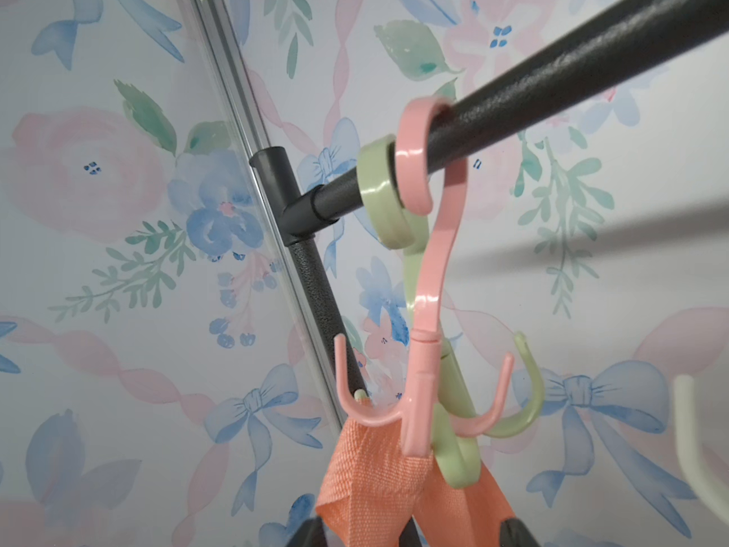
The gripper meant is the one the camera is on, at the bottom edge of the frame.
Operator: Please give the three-axis offset from the jaws to the pink plastic hook at (455, 192).
Robot: right by 0.011 m, up by 0.068 m and forward by 0.071 m
